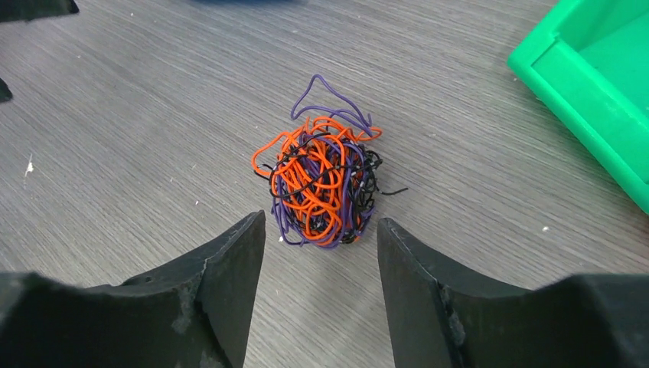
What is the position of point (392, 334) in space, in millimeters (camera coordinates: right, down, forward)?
(23, 53, 116)

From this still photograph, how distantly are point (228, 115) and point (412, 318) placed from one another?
244 mm

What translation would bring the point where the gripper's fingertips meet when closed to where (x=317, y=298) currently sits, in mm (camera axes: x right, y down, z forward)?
(-3, 60, 75)

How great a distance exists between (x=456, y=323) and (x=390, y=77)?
230mm

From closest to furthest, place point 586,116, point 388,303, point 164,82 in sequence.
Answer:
point 388,303 < point 586,116 < point 164,82

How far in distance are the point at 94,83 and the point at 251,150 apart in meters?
0.204

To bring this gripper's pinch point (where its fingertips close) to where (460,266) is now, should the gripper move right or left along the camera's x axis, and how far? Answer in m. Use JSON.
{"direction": "right", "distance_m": 0.040}

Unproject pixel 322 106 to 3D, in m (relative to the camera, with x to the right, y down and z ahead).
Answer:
(-0.003, -0.064, 0.267)

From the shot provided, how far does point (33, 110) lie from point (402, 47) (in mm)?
380

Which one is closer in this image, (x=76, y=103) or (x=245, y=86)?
(x=245, y=86)

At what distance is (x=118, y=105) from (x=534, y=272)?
0.374m

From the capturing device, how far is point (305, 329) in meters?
0.220

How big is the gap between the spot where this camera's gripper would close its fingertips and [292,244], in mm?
93

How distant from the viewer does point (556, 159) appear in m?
0.215

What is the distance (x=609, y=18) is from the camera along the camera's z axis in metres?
0.206

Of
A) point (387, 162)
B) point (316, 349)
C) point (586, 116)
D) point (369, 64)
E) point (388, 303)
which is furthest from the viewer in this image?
point (369, 64)

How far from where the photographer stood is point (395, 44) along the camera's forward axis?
0.268 metres

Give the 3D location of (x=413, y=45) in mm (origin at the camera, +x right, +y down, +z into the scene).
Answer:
(70, -112, 264)

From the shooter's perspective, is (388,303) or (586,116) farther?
(586,116)

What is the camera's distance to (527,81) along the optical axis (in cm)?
20.7

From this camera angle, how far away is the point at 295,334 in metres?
0.221

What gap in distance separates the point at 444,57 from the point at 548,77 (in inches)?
3.14

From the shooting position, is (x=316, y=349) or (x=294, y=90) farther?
(x=294, y=90)

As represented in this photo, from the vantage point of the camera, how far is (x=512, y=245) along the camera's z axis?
0.678 feet

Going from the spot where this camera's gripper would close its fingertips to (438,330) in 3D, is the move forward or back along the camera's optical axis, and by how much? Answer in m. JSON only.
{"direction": "back", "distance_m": 0.079}

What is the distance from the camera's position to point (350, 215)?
187mm

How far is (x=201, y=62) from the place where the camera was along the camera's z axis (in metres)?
0.310
